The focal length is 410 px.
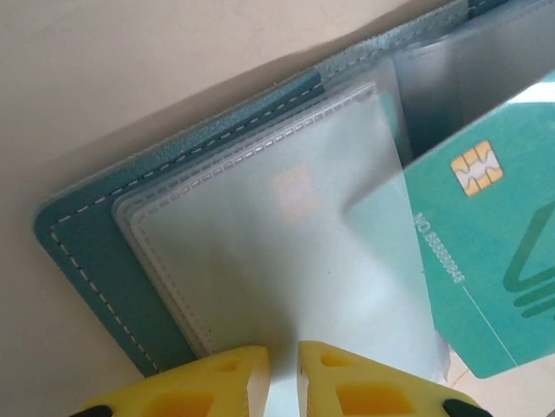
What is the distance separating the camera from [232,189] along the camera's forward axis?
0.241 ft

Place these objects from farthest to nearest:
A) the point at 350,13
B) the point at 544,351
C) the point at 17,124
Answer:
the point at 544,351, the point at 350,13, the point at 17,124

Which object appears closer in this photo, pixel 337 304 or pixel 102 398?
pixel 102 398

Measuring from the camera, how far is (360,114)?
3.14 inches

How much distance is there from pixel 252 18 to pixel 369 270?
0.192 feet

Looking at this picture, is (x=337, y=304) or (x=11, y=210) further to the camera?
(x=337, y=304)

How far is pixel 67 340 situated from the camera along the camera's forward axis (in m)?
0.08

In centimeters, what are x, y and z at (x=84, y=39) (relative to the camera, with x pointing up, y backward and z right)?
(2.7, -6.3, -3.1)

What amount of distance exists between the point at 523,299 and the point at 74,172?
4.33 inches

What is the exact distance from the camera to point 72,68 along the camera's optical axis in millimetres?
64

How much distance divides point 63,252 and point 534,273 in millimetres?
107

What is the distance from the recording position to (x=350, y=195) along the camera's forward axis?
8.4 cm

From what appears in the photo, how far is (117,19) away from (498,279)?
0.10m

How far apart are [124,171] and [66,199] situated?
11 millimetres

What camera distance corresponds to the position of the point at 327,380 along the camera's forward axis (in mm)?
71

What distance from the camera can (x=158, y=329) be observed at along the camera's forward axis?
0.08m

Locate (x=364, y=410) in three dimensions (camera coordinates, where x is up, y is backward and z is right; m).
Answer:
(-0.036, -0.071, 0.015)

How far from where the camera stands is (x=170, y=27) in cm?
6.9

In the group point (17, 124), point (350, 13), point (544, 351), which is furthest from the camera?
point (544, 351)

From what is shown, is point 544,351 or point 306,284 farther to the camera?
point 544,351

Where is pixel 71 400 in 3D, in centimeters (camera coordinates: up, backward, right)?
(-3.9, -8.2, -4.2)

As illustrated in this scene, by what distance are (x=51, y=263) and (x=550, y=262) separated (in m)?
0.11

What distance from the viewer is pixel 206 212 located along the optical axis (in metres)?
0.07
